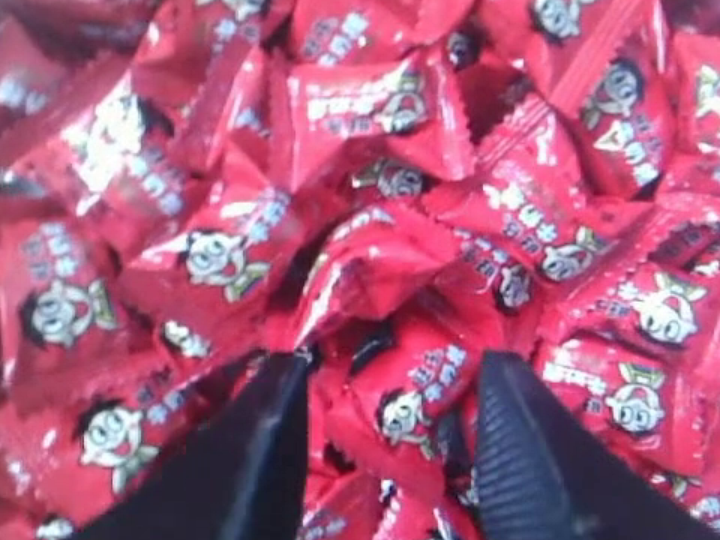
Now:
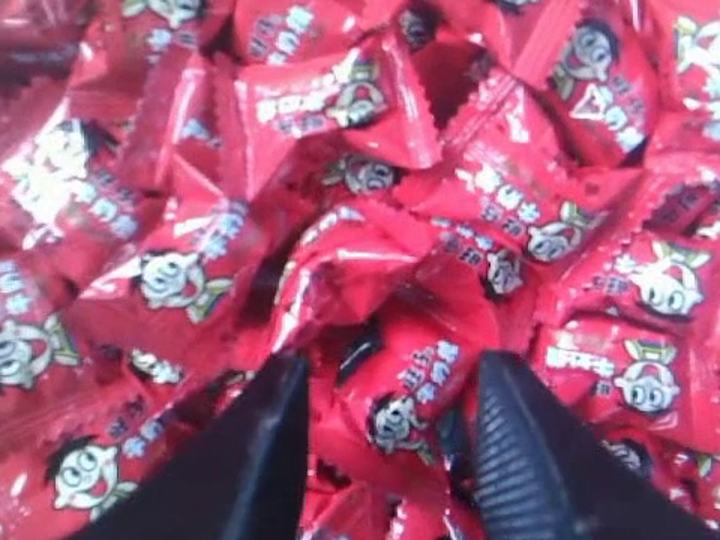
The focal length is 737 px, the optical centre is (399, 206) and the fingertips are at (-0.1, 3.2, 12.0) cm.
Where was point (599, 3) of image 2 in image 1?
[630, 44]
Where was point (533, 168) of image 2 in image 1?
[555, 191]
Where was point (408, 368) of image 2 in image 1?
[419, 367]
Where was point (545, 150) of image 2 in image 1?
[568, 176]
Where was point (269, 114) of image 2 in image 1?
[319, 113]
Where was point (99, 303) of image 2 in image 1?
[146, 273]
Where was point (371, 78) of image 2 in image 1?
[417, 90]
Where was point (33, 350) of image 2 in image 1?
[76, 311]
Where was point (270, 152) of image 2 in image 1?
[317, 149]
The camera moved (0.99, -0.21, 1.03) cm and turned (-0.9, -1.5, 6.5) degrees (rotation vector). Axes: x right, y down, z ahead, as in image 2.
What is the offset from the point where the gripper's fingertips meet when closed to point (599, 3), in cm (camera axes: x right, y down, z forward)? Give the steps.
In image 1: (630, 44)
Lens distortion: small
With the camera's turn undone = (630, 44) rotated by (0.9, 1.5, -6.5) degrees = (631, 4)
Disparity in x = 631 − 599 = 32 px
Pixels from centre = 631 − 399 = 232 px
Depth = (focal length × move right − pixels from centre × move ahead) ÷ disparity = (737 × 0.99 − 232 × 1.03) ÷ 32 = (729.63 − 238.96) ÷ 32 = 490.67 ÷ 32 = 15.3 cm
Right of the camera = (x − centre x) × depth ÷ focal length = (599 − 399) × 15.3 ÷ 737 = 4.2 cm
Down from the camera = (y − centre y) × depth ÷ focal length = (3 − 206) × 15.3 ÷ 737 = -4.2 cm
Offset = (right, down, depth) − fingertips = (4.2, -4.2, 15.3) − (-0.1, 3.2, 12.0) = (4.3, -7.4, 3.3) cm
Between the fingers? no
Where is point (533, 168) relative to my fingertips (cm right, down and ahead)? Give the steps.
In image 1: (555, 191)
Lens distortion: small
With the camera's turn undone = (555, 191) rotated by (0.9, 1.5, -6.5) degrees = (572, 161)
Disparity in x = 572 − 533 = 39 px
Pixels from centre = 572 − 399 = 173 px
Depth = (focal length × move right − pixels from centre × move ahead) ÷ disparity = (737 × 0.99 − 173 × 1.03) ÷ 39 = (729.63 − 178.19) ÷ 39 = 551.44 ÷ 39 = 14.1 cm
Right of the camera = (x − centre x) × depth ÷ focal length = (533 − 399) × 14.1 ÷ 737 = 2.6 cm
Down from the camera = (y − centre y) × depth ÷ focal length = (168 − 206) × 14.1 ÷ 737 = -0.7 cm
Offset = (right, down, depth) − fingertips = (2.6, -0.7, 14.1) − (-0.1, 3.2, 12.0) = (2.7, -3.9, 2.1) cm
Between the fingers? no
